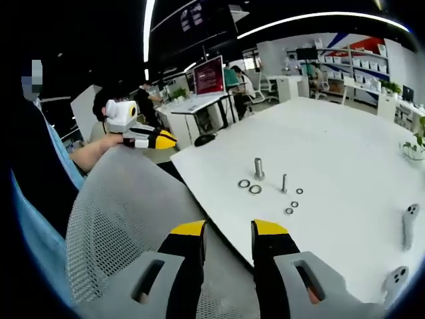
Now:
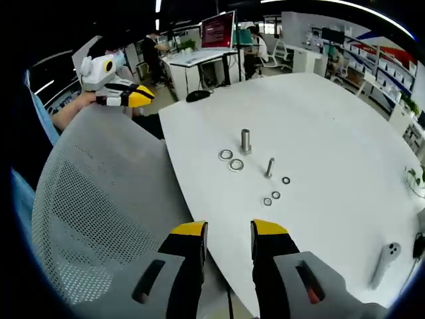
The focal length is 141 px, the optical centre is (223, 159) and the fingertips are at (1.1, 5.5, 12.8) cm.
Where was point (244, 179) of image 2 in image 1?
[264, 198]
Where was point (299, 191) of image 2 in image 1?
[314, 197]
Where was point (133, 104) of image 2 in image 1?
[160, 146]
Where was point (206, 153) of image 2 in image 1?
[227, 186]
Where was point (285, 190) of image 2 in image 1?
[301, 199]
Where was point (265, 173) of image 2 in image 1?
[281, 190]
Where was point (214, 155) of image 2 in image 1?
[233, 186]
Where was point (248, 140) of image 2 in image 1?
[260, 167]
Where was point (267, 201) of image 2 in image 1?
[289, 210]
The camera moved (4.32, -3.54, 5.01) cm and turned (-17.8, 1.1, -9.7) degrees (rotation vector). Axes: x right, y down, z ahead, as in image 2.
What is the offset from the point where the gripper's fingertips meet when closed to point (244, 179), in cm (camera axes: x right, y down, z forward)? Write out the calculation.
In image 1: (264, 198)
Lens distortion: too large to triangulate
Depth ≈ 30.4 cm
Right of the camera = (x − centre x) × depth / focal length = (244 − 223) × 30.4 / 141 = 4.5 cm
Down from the camera = (y − centre y) × depth / focal length = (179 − 159) × 30.4 / 141 = 4.3 cm
From the fingertips = (right, down, depth) − fingertips = (4.5, 4.3, 30.4) − (1.1, 5.5, 12.8) = (3.4, -1.2, 17.6) cm
Would the fingertips close on that exact spot? no
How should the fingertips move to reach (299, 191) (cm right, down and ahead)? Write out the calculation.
In image 1: (314, 197)
Lens distortion: too large to triangulate
Depth ≈ 26.7 cm
Right of the camera ≈ 16.2 cm
Down from the camera ≈ 6.9 cm
From the fingertips = (right, down, depth) − fingertips = (16.2, 6.9, 26.7) − (1.1, 5.5, 12.8) = (15.1, 1.4, 13.9) cm
Would the fingertips close on that exact spot? no
